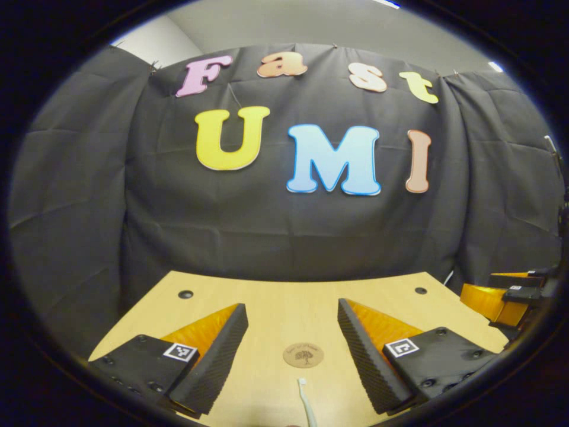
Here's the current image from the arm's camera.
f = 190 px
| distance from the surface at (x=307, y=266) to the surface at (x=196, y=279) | 52.1cm. |
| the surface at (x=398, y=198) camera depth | 81.8cm. |
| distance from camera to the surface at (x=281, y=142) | 85.9cm. |
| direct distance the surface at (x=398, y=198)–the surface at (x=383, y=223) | 16.4cm. |
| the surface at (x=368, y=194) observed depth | 83.1cm. |
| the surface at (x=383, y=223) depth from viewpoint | 84.5cm. |
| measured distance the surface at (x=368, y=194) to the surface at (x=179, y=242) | 100.1cm. |
